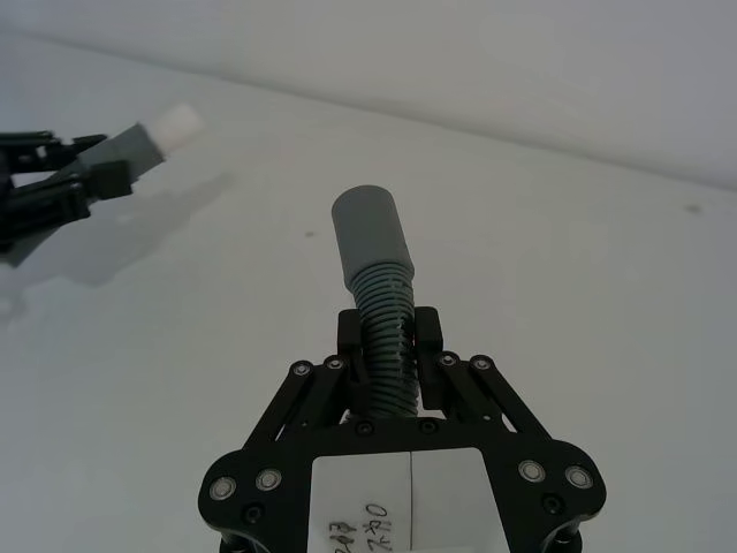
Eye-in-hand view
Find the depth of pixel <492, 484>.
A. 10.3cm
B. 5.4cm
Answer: A
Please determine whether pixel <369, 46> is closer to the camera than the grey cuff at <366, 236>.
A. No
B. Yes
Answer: A
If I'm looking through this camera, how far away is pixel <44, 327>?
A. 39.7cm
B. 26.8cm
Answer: B
